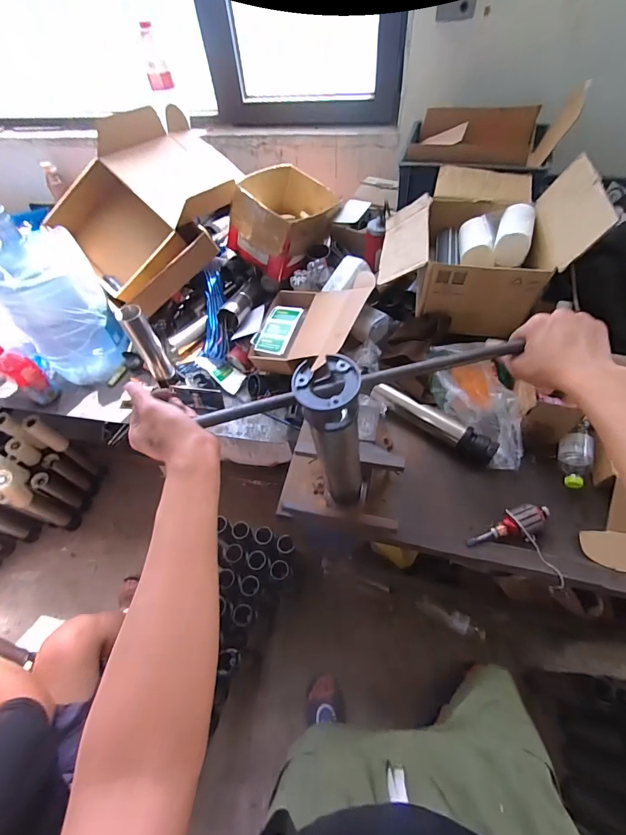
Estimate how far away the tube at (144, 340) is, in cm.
106.7
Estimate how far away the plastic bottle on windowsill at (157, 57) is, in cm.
127.5
